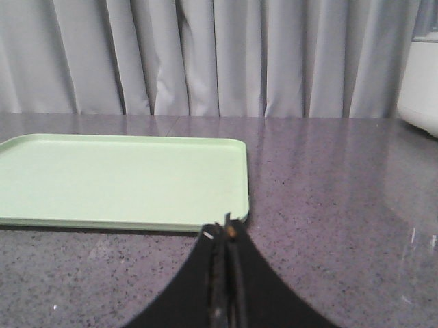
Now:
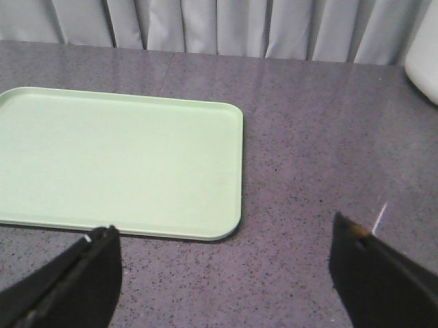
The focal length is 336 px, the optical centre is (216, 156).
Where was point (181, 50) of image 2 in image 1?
[186, 114]
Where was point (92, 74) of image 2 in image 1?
[101, 129]
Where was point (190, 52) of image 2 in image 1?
[194, 116]
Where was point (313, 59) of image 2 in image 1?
[310, 116]
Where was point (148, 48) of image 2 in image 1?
[155, 113]
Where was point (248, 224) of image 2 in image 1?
[258, 222]
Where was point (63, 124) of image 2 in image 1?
[69, 158]
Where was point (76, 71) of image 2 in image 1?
[86, 128]
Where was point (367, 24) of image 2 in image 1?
[355, 80]
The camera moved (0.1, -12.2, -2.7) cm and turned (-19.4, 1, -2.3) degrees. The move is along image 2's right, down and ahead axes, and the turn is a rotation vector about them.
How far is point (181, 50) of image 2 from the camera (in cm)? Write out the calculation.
Same point in image 1: (186, 114)
Lens distortion: small
Corrected for the turn = (186, 114) rotated by (19.4, -1, 2.3) degrees = (181, -13)
Parallax in y = -13 - 50 = -63 px
Pixels from centre = -13 - 156 = -169 px
Depth = (focal length * move down - pixels from centre * move ahead) / parallax = (336 * (-12.2) - (-169) * (-2.7)) / (-63) = (-4099.2 - 456.3) / (-63) = -4555.5 / (-63) = 72.3 cm
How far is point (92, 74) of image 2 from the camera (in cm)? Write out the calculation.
Same point in image 1: (101, 129)
Lens distortion: small
Corrected for the turn = (101, 129) rotated by (19.4, -1, 2.3) degrees = (87, 0)
Parallax in y = 0 - 74 = -74 px
Pixels from centre = 0 - 156 = -156 px
Depth = (focal length * move down - pixels from centre * move ahead) / parallax = (336 * (-12.2) - (-156) * (-2.7)) / (-74) = (-4099.2 - 421.2) / (-74) = -4520.4 / (-74) = 61.1 cm
